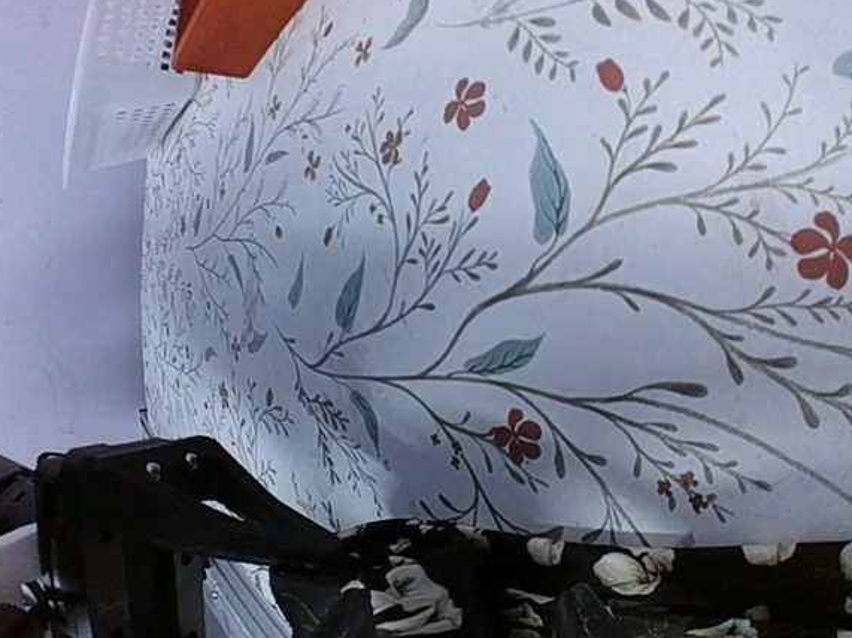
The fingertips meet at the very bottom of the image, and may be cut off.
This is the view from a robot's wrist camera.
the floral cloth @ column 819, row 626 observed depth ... 73 millimeters
